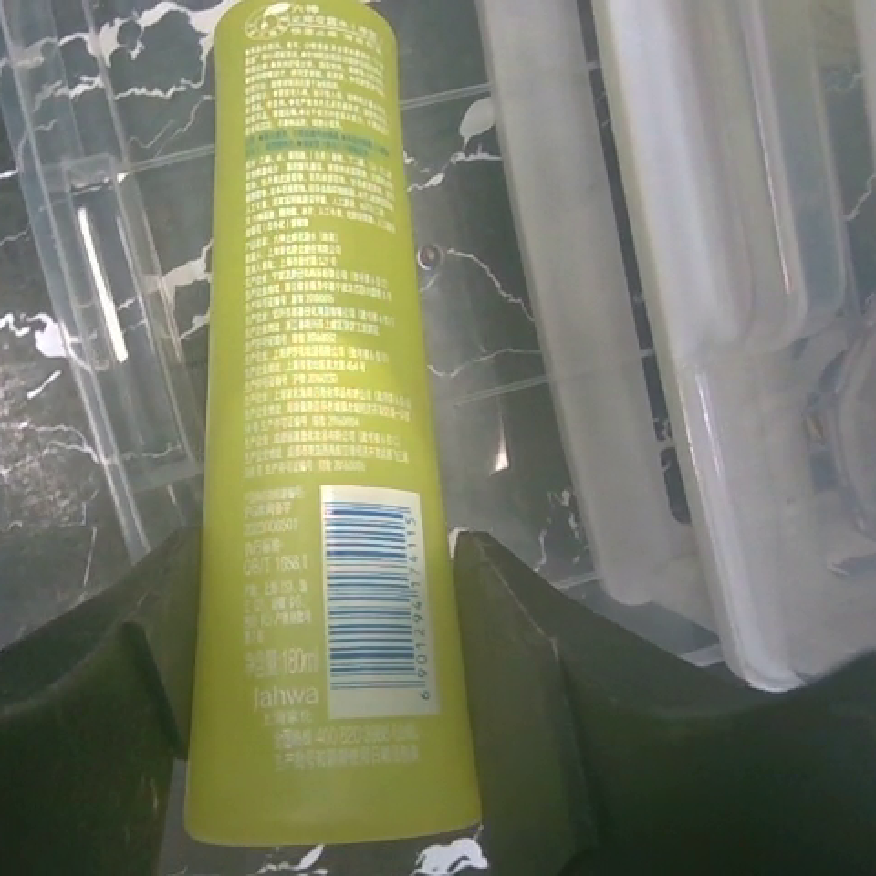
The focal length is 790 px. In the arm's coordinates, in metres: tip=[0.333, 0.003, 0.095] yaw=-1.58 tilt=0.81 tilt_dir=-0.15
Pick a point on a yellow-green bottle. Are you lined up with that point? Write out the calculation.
Yellow-green bottle: pixel (331, 747)
Where the gripper would land if it went straight down: (336, 547)
Offset right in the picture: about -0.006 m
Offset up in the picture: about -0.022 m
Picture right, in the arm's axes = (cos(yaw), sin(yaw)) = (cos(-1.58), sin(-1.58)) = (-0.009, -1.000)
Picture up, in the arm's axes = (-sin(yaw), cos(yaw)) = (1.000, -0.009)
Move = offset right * picture right + offset up * picture up = -0.006 * (-0.009, -1.000) + (-0.022) * (1.000, -0.009) = (-0.022, 0.006) m
Target = tip + move = (0.333, 0.003) + (-0.022, 0.006) = (0.311, 0.009) m
Length of the move = sqrt((-0.022)^2 + 0.006^2) = 0.023 m
Lined up (within 0.02 m)? 0.023 >= 0.02, so no
